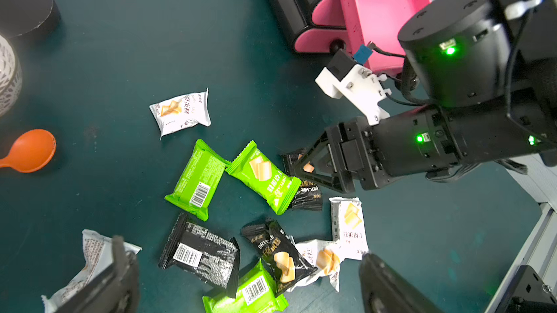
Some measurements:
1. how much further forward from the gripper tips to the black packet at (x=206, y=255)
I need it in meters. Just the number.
0.088
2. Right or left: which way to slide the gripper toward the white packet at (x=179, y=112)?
left
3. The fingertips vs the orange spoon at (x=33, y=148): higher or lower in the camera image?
lower
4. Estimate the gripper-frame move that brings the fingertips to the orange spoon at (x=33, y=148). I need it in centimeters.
left by 21.5, then down by 2.1, then forward by 13.2
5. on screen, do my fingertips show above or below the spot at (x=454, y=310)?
above
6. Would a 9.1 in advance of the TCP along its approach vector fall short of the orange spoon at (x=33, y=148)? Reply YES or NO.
NO
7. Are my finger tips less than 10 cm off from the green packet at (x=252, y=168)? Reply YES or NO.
NO
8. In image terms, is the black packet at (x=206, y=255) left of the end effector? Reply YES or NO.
YES
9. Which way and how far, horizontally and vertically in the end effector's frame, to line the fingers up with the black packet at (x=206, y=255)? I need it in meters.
left by 0.044, then down by 0.110
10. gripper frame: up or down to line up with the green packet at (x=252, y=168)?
down
